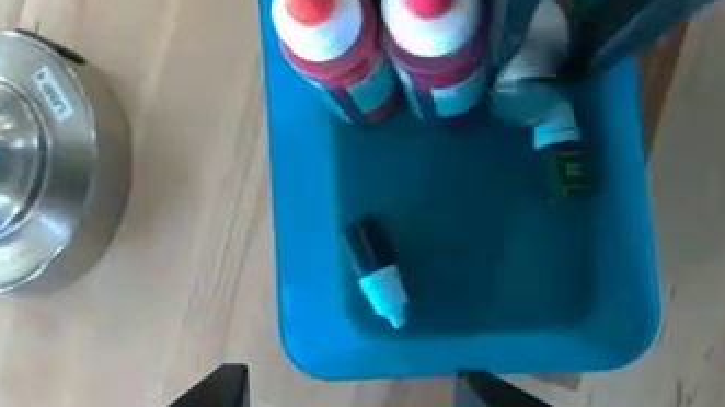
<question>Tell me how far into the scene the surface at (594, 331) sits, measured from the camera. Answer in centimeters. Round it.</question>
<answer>Approx. 28 centimeters</answer>
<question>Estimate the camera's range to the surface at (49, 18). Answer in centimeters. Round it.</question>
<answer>Approx. 36 centimeters</answer>
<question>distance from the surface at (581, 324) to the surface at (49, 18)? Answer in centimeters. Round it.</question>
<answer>Approx. 30 centimeters</answer>
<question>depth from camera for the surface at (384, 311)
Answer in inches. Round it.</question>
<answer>Approx. 12 inches</answer>
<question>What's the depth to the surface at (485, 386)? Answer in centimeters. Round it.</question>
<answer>Approx. 10 centimeters</answer>
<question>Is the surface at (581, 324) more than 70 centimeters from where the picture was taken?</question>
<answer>No</answer>
